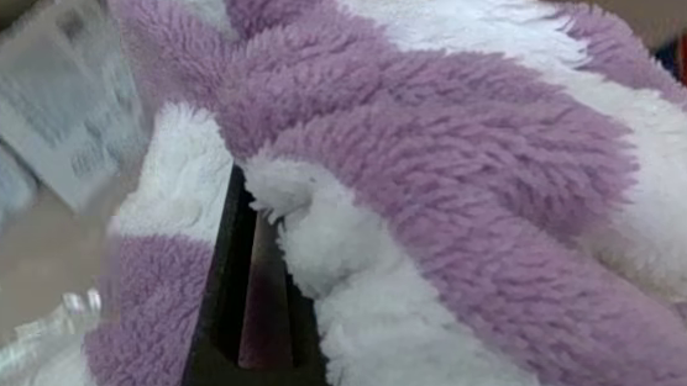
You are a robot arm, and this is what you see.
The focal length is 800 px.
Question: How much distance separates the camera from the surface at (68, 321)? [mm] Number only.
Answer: 430

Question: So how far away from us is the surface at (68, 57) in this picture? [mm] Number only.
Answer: 404

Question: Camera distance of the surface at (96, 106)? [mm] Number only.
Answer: 416

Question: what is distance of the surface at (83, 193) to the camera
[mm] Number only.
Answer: 422

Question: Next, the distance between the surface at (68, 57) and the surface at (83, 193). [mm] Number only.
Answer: 74

